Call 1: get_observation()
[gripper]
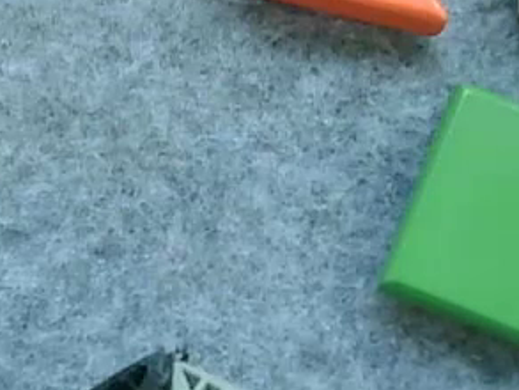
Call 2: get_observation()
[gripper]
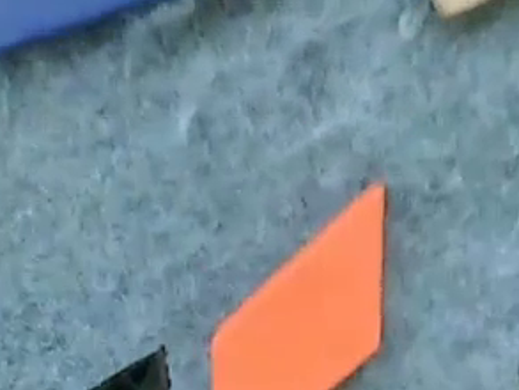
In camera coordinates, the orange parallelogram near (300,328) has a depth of 16 cm.
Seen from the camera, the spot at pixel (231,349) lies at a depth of 17 cm.
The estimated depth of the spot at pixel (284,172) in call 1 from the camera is 14 cm.
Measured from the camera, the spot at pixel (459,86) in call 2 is 16 cm away.
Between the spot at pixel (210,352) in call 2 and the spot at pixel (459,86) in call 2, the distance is 8 cm.
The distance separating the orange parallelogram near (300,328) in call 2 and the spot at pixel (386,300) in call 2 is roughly 2 cm.
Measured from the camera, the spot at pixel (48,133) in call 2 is 17 cm away.
